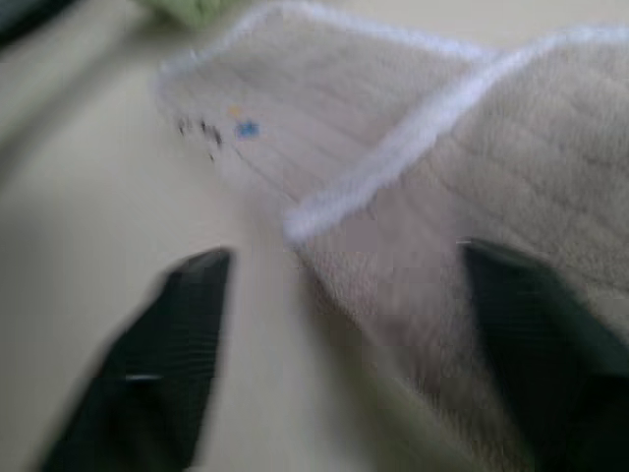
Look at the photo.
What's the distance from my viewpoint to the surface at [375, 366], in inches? Measured from the camera, the surface at [375, 366] is 4.1 in away.
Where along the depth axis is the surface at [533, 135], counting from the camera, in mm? The depth of the surface at [533, 135] is 118 mm.
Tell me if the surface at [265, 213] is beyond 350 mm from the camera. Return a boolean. False
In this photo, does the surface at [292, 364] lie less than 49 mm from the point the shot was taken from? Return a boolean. False
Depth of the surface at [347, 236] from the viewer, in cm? The surface at [347, 236] is at a depth of 12.1 cm.
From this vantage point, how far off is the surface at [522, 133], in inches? The surface at [522, 133] lies at roughly 4.7 in from the camera.
